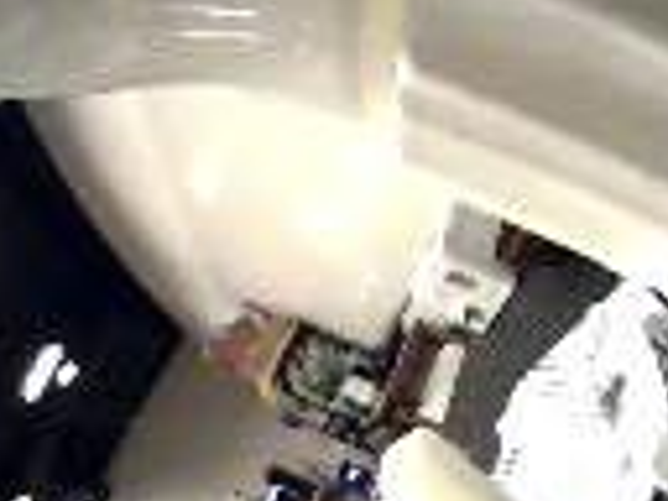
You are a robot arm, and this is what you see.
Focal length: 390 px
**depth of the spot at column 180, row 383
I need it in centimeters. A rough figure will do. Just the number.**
633

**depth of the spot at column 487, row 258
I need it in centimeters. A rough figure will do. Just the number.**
76

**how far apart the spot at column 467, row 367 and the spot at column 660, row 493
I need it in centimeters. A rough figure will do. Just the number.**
66

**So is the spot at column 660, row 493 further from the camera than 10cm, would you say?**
Yes

